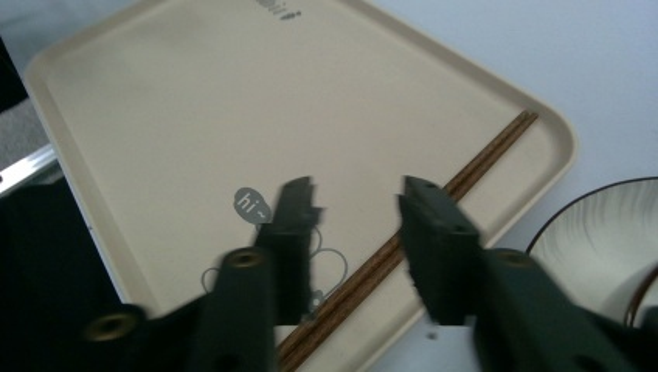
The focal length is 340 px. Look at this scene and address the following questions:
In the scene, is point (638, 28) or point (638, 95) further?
point (638, 28)

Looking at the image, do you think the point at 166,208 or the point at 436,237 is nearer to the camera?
the point at 436,237

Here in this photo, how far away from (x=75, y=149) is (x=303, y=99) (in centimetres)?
17.7

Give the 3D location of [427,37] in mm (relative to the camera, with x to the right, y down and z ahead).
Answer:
(77, -115, 260)

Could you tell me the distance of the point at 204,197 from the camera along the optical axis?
22.3 centimetres

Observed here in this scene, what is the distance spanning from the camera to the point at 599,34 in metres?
0.256

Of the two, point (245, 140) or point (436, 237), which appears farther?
point (245, 140)

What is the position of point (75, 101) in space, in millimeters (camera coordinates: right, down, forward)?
(-214, -71, 282)

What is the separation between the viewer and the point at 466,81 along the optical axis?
0.244m

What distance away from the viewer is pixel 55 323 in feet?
0.656

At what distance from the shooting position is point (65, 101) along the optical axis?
11.16 inches

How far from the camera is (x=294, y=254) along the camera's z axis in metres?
0.076

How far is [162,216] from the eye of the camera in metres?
0.219

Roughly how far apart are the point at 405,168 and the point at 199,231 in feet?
0.447

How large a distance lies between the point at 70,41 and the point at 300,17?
21.6 centimetres

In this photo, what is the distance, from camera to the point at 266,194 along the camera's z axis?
21.9 cm

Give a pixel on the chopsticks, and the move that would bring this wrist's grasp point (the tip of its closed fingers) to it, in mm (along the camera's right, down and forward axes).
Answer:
(480, 168), offset (85, -17, 96)

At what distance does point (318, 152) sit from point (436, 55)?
0.121m
